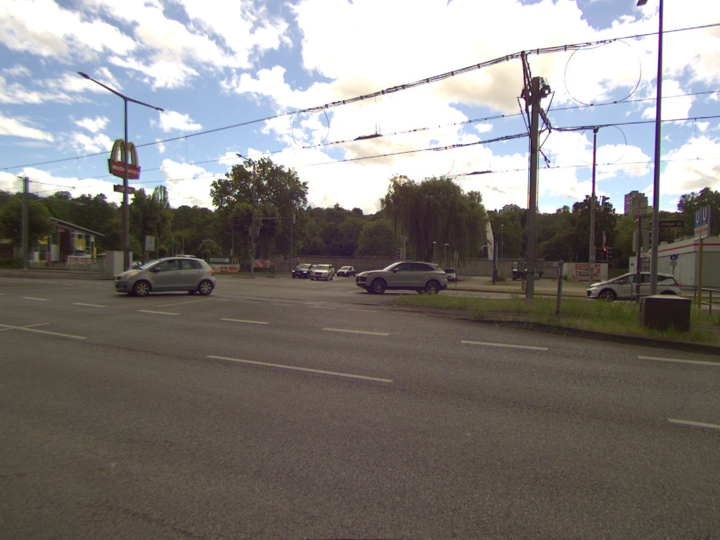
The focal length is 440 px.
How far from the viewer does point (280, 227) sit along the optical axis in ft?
200

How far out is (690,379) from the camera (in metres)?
5.97

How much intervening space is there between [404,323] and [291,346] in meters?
3.67

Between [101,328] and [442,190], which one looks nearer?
[101,328]

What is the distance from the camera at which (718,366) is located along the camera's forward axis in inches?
267

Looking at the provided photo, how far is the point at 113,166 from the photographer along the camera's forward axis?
51655 mm

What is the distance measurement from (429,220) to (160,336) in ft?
175

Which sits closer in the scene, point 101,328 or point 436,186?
point 101,328

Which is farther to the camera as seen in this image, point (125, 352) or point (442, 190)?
point (442, 190)

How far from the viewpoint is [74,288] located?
1813 centimetres

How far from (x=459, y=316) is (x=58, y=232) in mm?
83653

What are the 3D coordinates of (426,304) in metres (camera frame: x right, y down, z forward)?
(2.29, 1.16, 15.24)

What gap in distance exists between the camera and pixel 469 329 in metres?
9.71

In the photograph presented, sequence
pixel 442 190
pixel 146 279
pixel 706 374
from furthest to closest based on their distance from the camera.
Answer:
pixel 442 190 → pixel 146 279 → pixel 706 374

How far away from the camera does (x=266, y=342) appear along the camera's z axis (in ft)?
26.0

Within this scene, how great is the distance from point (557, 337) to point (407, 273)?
1443cm

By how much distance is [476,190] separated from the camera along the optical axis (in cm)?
6791

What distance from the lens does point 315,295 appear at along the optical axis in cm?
1843

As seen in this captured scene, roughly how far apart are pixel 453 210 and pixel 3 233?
2394 inches

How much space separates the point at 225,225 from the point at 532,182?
55.5m

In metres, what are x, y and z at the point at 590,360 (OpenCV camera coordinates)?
(3.57, 1.35, 6.93)

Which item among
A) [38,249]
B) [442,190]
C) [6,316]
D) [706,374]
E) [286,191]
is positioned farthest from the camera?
[38,249]

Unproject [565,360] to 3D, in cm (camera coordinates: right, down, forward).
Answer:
(320, 135, 695)
